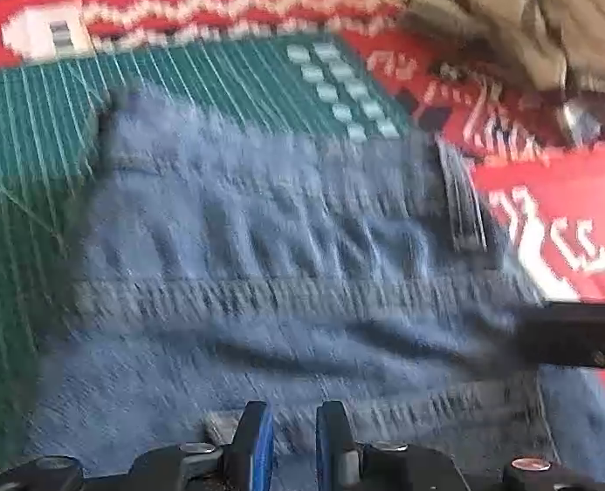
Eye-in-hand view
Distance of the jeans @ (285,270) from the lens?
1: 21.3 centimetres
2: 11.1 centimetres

1

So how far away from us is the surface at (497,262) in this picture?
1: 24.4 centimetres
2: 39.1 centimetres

1

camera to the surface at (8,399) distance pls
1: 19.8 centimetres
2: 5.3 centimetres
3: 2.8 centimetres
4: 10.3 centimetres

1

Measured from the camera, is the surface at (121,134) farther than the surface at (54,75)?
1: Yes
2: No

2

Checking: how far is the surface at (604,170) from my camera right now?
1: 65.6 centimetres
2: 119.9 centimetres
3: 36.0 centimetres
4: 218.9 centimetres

3

